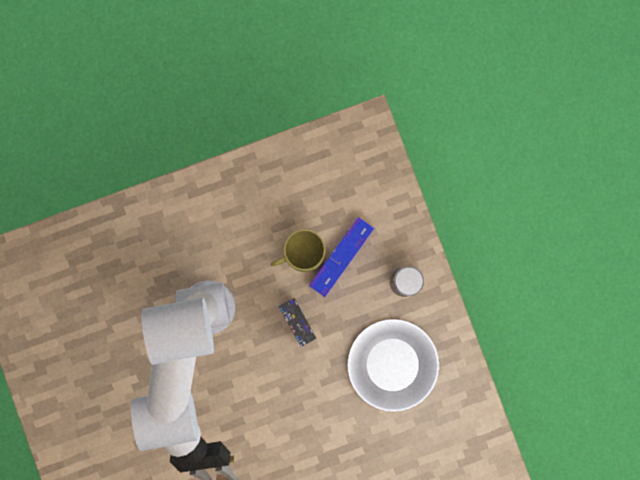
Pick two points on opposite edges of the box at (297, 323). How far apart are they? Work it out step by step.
True size ≈ 9.7 cm
Edges: (286, 302), (308, 342)
Size in pixels = √((308 − 286)² + (342 − 302)²) = 46 px
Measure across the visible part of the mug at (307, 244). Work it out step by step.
True size ≈ 9.4 cm
Edges: (293, 267), (316, 233)
Size in pixels = √((316 − 293)² + (267 − 233)²) = 41 px
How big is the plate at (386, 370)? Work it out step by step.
True size ≈ 20.1 cm
Edges: (361, 396), (424, 333)
Size in pixels = √((424 − 361)² + (396 − 333)²) = 89 px
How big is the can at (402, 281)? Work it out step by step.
True size ≈ 7.2 cm
Edges: (390, 281), (423, 281)
Size in pixels = 423 − 390 = 33 px
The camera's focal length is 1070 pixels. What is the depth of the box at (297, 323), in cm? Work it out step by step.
Distance = focal length × true size ÷ size in pixels = 1070 × 9.7 ÷ 46 = 225.6 cm
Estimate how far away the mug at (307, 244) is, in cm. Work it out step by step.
Distance = focal length × true size ÷ size in pixels = 1070 × 9.4 ÷ 41 = 245.3 cm
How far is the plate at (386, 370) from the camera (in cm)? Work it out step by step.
Distance = focal length × true size ÷ size in pixels = 1070 × 20.1 ÷ 89 = 241.7 cm
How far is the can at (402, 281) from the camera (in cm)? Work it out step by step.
Distance = focal length × true size ÷ size in pixels = 1070 × 7.2 ÷ 33 = 233.5 cm
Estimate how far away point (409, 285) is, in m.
2.327
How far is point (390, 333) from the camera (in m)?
2.432
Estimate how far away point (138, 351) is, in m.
2.428
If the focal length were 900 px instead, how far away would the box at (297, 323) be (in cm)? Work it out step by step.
Distance = focal length × true size ÷ size in pixels = 900 × 9.7 ÷ 46 = 189.8 cm
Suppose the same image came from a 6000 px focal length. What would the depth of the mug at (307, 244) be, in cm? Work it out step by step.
Distance = focal length × true size ÷ size in pixels = 6000 × 9.4 ÷ 41 = 1375.6 cm
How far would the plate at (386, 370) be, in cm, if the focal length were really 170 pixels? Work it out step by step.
Distance = focal length × true size ÷ size in pixels = 170 × 20.1 ÷ 89 = 38.4 cm
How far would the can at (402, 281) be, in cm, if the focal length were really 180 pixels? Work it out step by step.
Distance = focal length × true size ÷ size in pixels = 180 × 7.2 ÷ 33 = 39.3 cm
